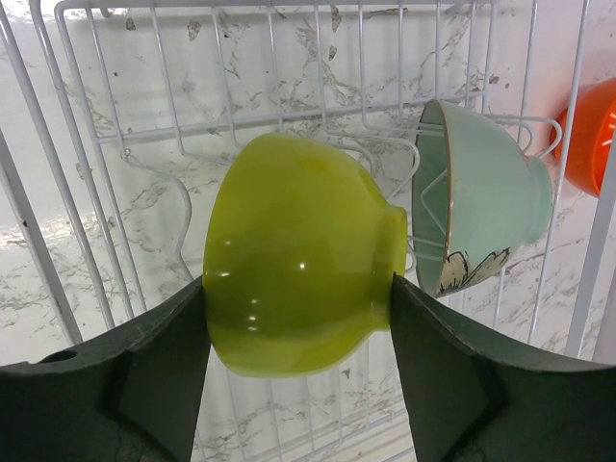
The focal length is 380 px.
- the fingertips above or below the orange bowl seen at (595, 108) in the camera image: below
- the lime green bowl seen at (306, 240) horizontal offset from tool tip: 0.2 centimeters right
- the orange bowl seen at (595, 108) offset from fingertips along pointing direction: 19.1 centimeters
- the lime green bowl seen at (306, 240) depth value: 12.5 centimeters
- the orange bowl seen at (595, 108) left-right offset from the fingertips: 23.9 centimeters right
